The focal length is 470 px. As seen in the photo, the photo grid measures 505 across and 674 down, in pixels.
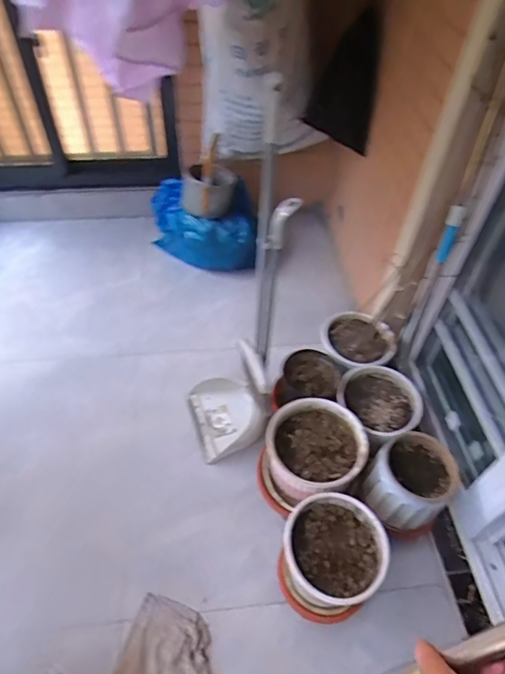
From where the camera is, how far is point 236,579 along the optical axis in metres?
1.147

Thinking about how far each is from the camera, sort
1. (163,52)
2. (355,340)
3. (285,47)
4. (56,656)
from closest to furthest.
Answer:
1. (163,52)
2. (56,656)
3. (285,47)
4. (355,340)

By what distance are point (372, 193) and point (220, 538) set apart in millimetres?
1087

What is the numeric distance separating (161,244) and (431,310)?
3.666 ft

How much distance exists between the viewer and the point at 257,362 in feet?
3.927

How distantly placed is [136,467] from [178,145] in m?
1.175

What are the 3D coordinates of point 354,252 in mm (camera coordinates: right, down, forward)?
(360, -298, 1643)

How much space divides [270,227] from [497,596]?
1.029 meters

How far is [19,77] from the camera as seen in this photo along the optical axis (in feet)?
5.582

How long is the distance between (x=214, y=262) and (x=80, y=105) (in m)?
0.872

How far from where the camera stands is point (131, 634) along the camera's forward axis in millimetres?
1045

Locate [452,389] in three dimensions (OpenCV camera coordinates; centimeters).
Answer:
(54.5, 14.1, 126.5)

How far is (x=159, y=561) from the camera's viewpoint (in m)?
1.155

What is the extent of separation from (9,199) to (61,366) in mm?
821

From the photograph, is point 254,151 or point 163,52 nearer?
point 163,52

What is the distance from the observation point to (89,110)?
6.244ft

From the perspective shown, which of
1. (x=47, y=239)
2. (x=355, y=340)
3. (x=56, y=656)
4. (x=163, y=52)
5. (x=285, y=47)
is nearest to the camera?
(x=163, y=52)

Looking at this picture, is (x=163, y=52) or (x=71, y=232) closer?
(x=163, y=52)

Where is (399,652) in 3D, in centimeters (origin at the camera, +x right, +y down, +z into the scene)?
(33.7, 72.4, 106.9)

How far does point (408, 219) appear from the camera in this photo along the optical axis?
4.136ft

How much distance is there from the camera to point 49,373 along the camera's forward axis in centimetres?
145.3

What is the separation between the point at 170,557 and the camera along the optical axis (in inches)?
45.84
